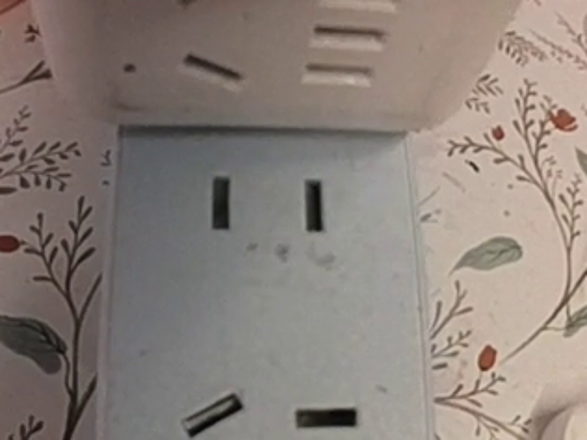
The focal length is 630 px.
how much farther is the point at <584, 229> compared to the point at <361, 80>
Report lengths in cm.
13.3

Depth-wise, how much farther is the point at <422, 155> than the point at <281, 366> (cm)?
13.8

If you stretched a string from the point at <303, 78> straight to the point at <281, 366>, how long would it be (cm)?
3.5

